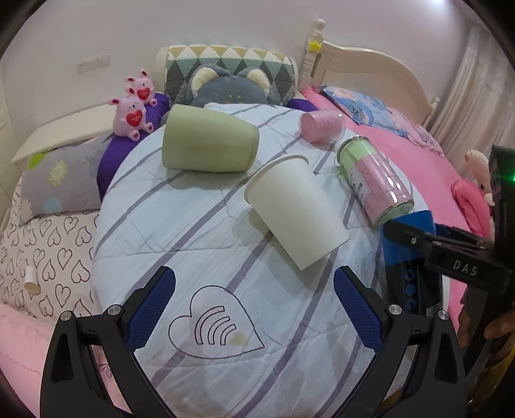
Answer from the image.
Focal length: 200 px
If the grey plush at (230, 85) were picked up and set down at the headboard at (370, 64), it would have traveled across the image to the right.
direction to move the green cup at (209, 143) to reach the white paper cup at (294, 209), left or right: right
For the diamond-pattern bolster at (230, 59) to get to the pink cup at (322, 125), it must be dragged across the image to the right.
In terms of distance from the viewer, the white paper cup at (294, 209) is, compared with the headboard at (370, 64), closer.
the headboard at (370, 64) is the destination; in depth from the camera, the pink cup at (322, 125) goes farther
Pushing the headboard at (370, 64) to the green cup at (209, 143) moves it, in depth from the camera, closer
